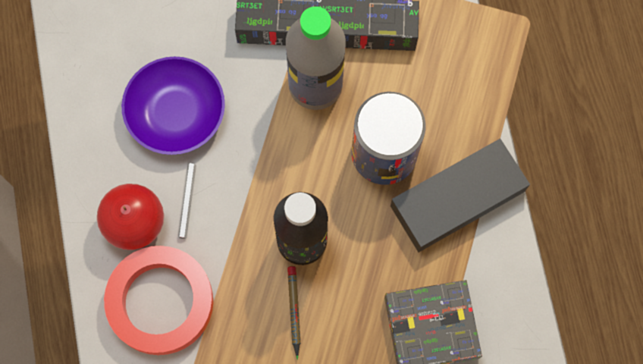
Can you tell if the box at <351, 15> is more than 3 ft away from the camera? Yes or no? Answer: Yes.
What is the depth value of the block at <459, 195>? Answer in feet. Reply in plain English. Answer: The distance from the camera to the block at <459, 195> is 4.1 ft.
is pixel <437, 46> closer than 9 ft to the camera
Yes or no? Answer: Yes.
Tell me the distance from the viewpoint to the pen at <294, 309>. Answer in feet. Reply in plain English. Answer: Seen from the camera, the pen at <294, 309> lies at a depth of 4.0 ft.
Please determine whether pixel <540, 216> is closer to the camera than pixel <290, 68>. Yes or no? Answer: No.
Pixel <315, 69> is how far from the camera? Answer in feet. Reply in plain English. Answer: Pixel <315, 69> lies at roughly 3.8 ft from the camera.
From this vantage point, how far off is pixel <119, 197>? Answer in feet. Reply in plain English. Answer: Looking through the camera, pixel <119, 197> is about 3.9 ft away.
